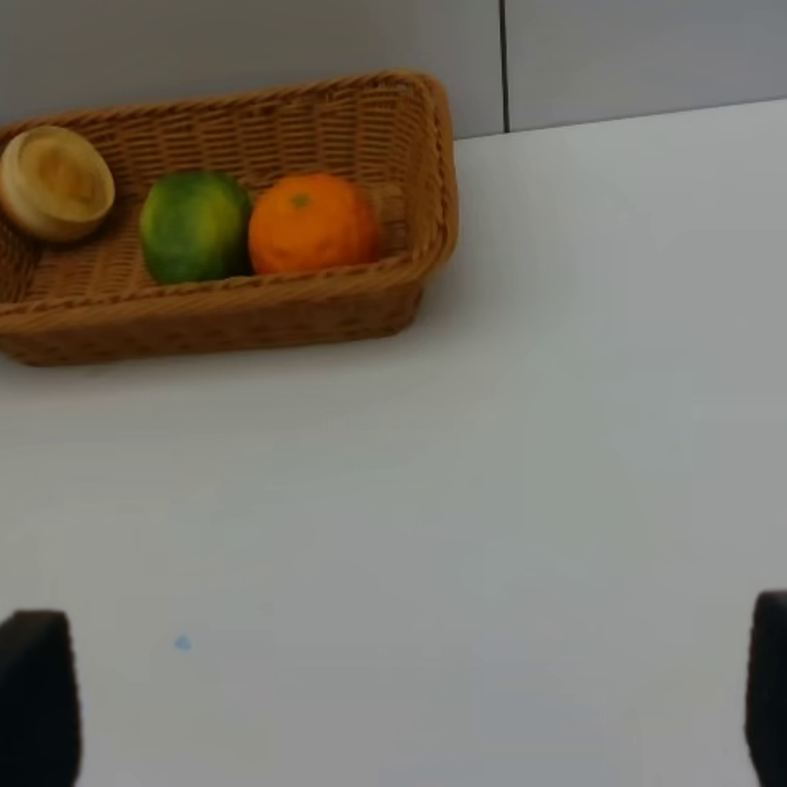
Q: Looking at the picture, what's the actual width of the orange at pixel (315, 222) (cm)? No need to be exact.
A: 7 cm
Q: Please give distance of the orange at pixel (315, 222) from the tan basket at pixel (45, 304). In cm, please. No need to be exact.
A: 15 cm
